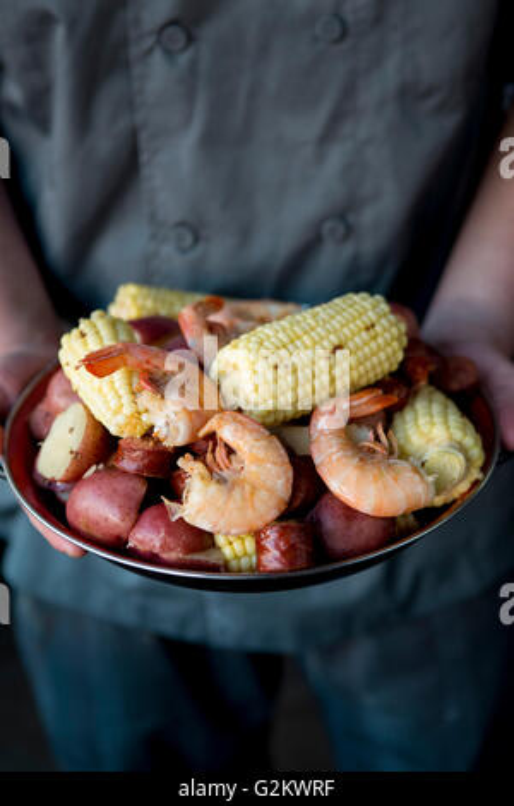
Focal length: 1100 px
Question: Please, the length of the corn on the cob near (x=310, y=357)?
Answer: 10.7cm

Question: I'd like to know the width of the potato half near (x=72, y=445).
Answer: 4.1cm

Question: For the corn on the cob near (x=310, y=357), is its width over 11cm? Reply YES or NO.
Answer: NO

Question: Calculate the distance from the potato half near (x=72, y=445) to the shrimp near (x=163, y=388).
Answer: 6.0cm

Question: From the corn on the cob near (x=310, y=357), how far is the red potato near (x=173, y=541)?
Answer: 12.9cm

